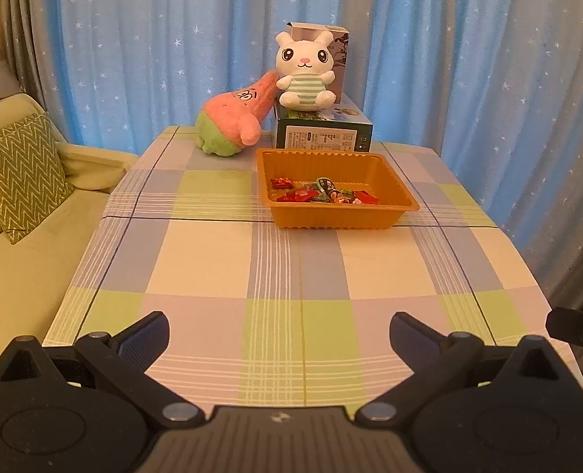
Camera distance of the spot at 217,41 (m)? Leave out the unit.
0.911

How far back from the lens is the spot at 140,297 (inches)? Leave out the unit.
17.4

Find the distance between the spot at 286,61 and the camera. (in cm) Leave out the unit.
65.1

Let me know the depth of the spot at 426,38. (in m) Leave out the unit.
0.804

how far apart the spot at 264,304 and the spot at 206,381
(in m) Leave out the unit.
0.140

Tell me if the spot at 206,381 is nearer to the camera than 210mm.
Nope

